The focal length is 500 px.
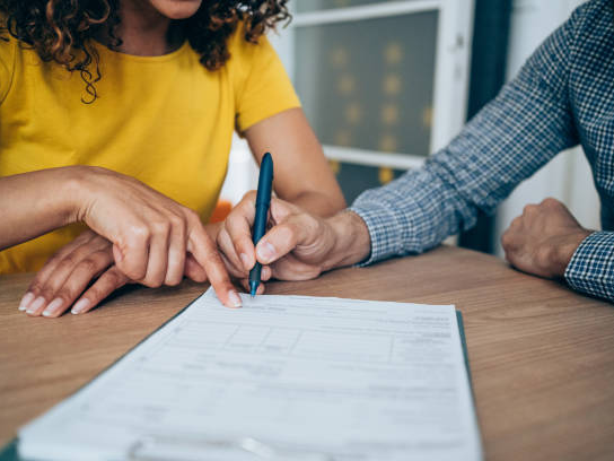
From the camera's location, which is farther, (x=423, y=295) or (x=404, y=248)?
(x=404, y=248)

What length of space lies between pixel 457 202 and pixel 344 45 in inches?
67.7

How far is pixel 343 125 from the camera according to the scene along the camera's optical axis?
2.60 metres

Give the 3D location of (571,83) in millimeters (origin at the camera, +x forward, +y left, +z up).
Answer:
(947, -501, 279)

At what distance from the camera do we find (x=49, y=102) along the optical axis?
832mm

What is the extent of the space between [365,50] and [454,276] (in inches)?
73.3

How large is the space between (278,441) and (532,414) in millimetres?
201

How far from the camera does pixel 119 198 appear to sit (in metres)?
0.61

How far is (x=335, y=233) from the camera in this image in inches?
31.3

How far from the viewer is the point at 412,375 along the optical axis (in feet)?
1.37

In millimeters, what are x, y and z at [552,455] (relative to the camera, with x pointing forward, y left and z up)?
(333, -164, -150)

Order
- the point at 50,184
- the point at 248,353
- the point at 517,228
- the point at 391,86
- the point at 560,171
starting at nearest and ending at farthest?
1. the point at 248,353
2. the point at 50,184
3. the point at 517,228
4. the point at 560,171
5. the point at 391,86

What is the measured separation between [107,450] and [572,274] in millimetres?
623

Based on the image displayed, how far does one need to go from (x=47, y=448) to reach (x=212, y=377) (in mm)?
128

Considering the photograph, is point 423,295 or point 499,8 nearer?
point 423,295

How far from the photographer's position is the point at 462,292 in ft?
2.25

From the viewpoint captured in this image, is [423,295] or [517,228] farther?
[517,228]

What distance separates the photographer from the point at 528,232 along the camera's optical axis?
2.73 ft

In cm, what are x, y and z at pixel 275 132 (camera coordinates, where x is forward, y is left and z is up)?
(108, 7, 21)

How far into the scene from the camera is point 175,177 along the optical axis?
1027mm

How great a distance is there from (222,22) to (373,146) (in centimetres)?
153

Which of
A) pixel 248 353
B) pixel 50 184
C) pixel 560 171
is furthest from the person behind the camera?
pixel 560 171

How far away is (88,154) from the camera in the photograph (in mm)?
904
